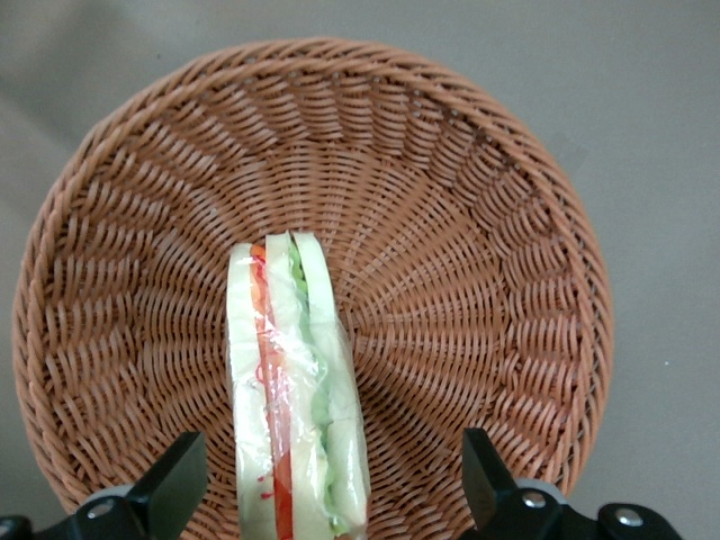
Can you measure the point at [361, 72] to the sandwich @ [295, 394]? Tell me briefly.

Straight line: 15.1 centimetres.

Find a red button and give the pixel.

I don't see any red button in this image.

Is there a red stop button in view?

no

